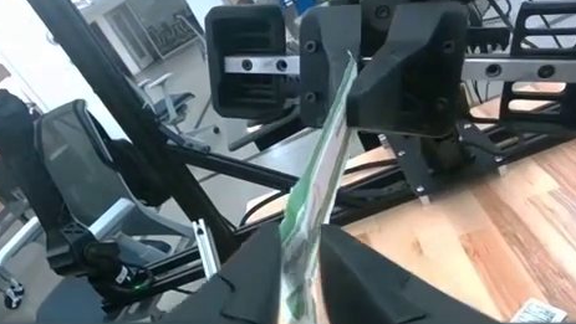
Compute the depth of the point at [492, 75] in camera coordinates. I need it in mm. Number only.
187

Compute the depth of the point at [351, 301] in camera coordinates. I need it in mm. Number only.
81

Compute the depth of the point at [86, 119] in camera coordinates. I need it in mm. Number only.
1341

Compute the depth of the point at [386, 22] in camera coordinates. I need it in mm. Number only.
196

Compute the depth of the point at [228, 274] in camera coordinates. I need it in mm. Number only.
73

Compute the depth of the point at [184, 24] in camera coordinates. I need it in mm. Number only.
4676

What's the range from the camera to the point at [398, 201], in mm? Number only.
598

